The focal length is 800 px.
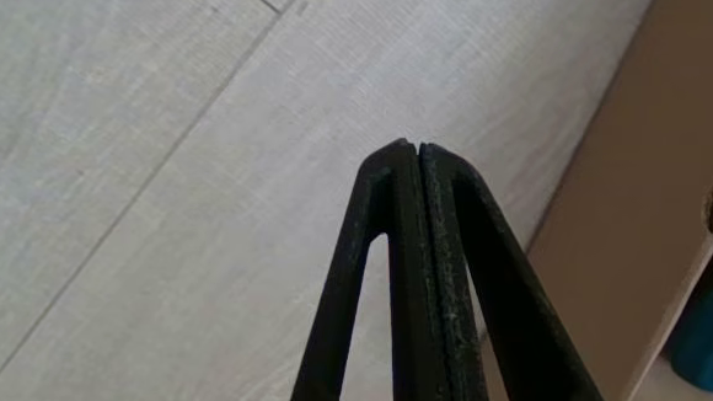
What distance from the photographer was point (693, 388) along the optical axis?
18.29 inches

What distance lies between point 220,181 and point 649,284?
210mm

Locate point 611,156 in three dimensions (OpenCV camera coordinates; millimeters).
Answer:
(120, -21, 381)

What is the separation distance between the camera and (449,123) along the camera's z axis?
401mm

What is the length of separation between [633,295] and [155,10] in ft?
0.81

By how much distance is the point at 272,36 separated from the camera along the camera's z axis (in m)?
0.38

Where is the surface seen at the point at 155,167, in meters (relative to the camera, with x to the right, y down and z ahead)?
(-0.102, -0.017, 0.402)

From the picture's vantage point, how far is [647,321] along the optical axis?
32.1 cm

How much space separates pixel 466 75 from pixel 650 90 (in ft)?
0.28

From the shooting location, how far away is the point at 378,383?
0.46 m

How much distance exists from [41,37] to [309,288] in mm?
185

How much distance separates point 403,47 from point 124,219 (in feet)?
0.55

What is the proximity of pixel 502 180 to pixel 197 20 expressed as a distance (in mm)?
172

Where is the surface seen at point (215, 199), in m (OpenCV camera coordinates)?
(-0.073, 0.000, 0.411)

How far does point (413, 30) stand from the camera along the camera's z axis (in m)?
0.38

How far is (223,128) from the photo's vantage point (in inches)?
15.56

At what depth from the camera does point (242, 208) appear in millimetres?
414

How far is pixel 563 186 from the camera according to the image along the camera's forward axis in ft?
1.37
